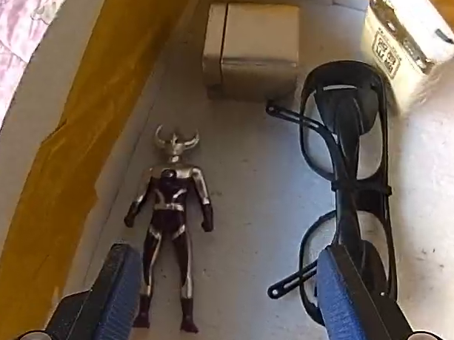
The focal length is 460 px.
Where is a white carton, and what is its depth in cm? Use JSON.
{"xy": [409, 48], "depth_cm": 21.6}
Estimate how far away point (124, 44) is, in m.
0.229
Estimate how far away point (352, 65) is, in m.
0.254
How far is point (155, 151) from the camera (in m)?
0.264
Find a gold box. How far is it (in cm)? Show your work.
Position in the image: (251, 48)
Edges: (201, 52), (299, 52)
Span in the image = 299 - 201 = 98 px
Physical span ≈ 5.2 cm
Distance = focal length × physical span / span in the image = 460 × 5.2 / 98 = 24.4 cm
